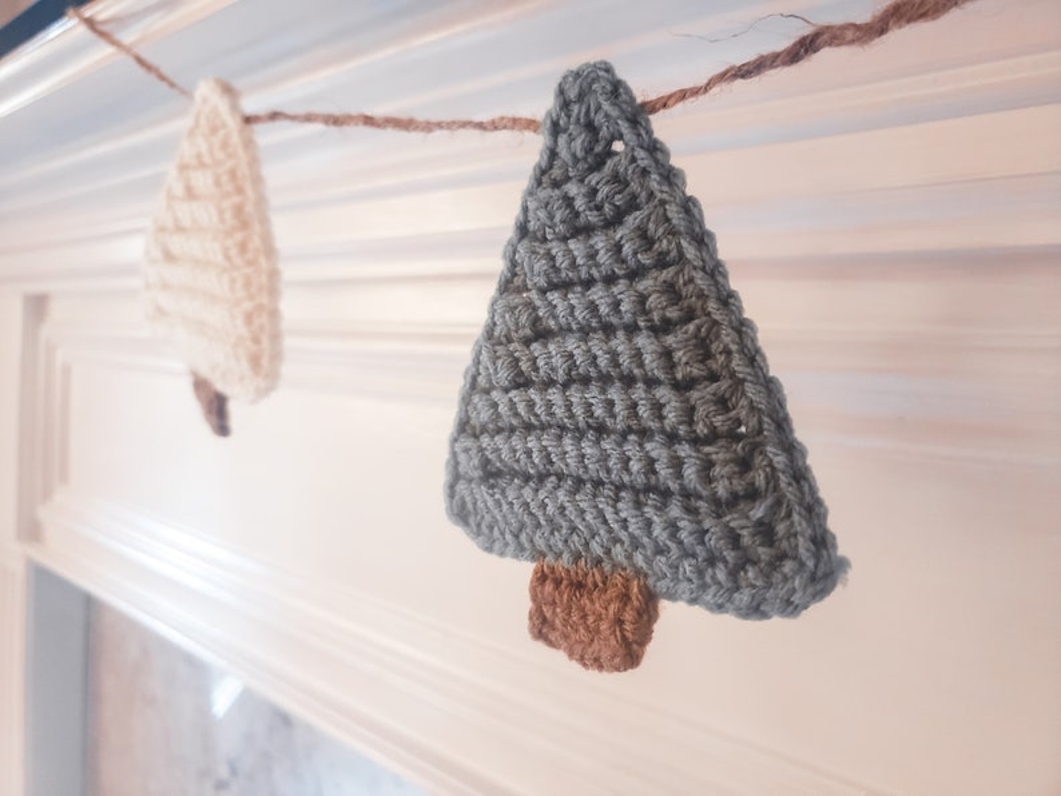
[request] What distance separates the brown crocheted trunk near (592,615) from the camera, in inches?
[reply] 7.4 in
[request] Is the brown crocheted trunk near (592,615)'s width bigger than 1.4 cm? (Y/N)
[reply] Y
